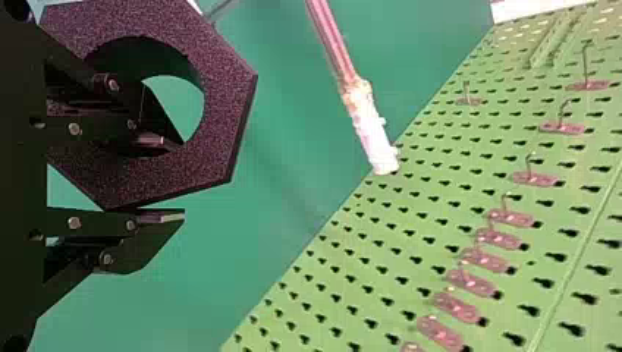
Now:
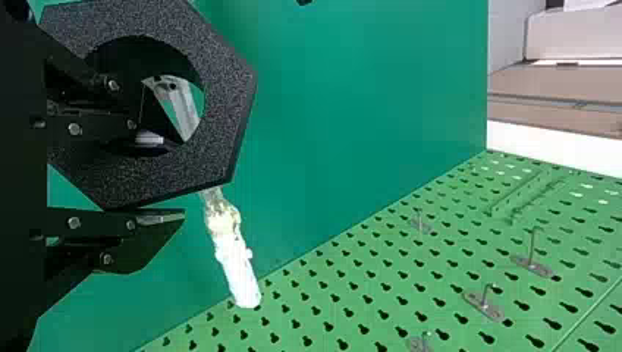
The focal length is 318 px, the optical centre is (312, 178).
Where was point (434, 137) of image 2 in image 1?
[450, 23]
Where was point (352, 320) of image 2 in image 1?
[452, 185]
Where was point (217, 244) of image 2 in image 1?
[358, 115]
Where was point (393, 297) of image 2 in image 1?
[478, 156]
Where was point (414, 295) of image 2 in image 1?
[495, 147]
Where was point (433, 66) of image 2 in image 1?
out of view
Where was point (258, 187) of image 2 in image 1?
[324, 110]
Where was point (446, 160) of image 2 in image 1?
[465, 43]
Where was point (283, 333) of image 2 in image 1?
[397, 219]
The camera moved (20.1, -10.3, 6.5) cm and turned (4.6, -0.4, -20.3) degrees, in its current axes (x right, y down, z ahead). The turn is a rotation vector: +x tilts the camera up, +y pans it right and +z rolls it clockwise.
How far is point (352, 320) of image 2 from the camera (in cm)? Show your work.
Same point in image 1: (452, 185)
Lens distortion: small
With the camera's turn undone = (452, 185) rotated by (-4.6, 0.4, 20.3) degrees = (440, 260)
Shift in x = 440 - 352 = 88 px
Pixels from centre = 440 - 312 = 128 px
Depth = (focal length * move right - pixels from centre * move ahead) / shift = (318 * 20.1 - 128 * 6.5) / 88 = (6391.8 - 832) / 88 = 5559.8 / 88 = 63.2 cm
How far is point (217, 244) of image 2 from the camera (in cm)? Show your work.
Same point in image 1: (358, 115)
Lens distortion: small
With the camera's turn undone = (358, 115) rotated by (-4.6, 0.4, 20.3) degrees = (374, 161)
Shift in x = 374 - 217 = 157 px
Pixels from centre = 374 - 312 = 62 px
Depth = (focal length * move right - pixels from centre * move ahead) / shift = (318 * 20.1 - 62 * 6.5) / 157 = (6391.8 - 403) / 157 = 5988.8 / 157 = 38.1 cm
